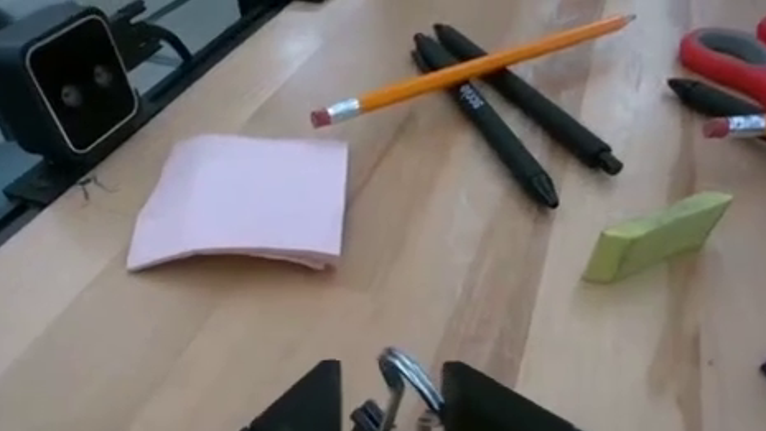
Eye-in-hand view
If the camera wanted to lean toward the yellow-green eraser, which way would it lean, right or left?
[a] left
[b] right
[b]
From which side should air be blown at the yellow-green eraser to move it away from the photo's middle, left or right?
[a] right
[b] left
[b]
